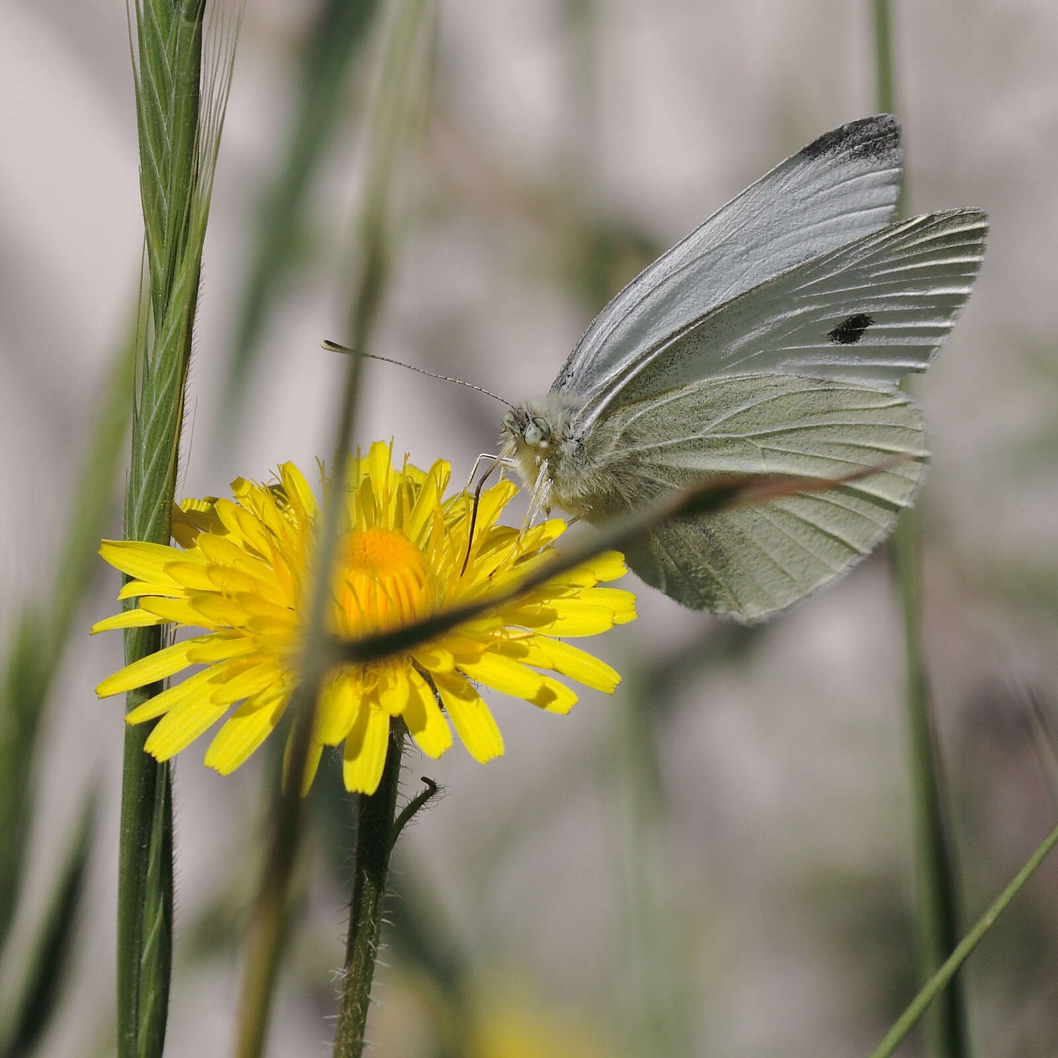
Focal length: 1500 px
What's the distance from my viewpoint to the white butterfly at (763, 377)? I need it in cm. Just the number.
8
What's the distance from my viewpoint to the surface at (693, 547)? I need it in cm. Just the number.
8
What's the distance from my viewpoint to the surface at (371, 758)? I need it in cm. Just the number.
6
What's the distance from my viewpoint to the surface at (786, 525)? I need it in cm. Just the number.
9
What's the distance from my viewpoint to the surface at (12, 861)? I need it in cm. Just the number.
6
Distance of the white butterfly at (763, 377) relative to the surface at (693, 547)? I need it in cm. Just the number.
1
